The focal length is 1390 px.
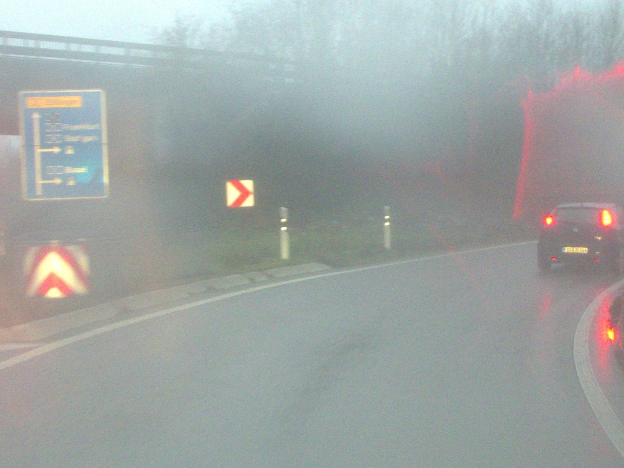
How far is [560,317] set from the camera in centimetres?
2713

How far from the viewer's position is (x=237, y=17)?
25.9 metres

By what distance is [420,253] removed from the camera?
1279 inches

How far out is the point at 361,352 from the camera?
2607 cm

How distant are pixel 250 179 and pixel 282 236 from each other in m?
1.23

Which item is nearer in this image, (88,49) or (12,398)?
(12,398)

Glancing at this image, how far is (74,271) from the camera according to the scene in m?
18.0

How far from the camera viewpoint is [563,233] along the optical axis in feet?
89.4

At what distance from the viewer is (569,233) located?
89.5 feet

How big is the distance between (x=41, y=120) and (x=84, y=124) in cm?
124

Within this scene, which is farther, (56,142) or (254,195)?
(56,142)

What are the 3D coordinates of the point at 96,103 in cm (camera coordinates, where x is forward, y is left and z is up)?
(4132, 641, 387)

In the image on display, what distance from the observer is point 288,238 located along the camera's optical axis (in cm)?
2627

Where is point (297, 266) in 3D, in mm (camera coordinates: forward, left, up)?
(26222, 286, -610)

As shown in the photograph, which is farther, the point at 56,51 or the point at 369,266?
the point at 56,51

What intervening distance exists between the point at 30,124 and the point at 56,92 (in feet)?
4.00

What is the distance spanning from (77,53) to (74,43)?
0.99ft

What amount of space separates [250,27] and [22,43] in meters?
16.6

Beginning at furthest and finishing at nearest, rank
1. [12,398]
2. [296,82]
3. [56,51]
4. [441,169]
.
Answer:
[441,169] → [56,51] → [296,82] → [12,398]

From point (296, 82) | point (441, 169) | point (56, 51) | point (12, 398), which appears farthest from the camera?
point (441, 169)

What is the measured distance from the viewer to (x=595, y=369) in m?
13.3

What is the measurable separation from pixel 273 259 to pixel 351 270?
156 centimetres

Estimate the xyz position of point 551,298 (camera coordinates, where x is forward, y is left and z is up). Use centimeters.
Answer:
(2723, -469, -126)
